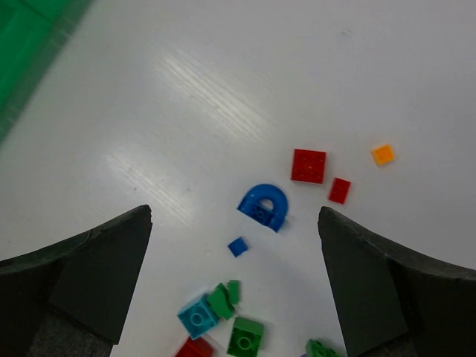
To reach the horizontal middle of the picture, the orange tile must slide left.
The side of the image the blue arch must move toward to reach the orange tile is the right.
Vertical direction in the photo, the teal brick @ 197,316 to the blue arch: up.
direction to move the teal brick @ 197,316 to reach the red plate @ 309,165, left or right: right
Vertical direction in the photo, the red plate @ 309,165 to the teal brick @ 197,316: down.
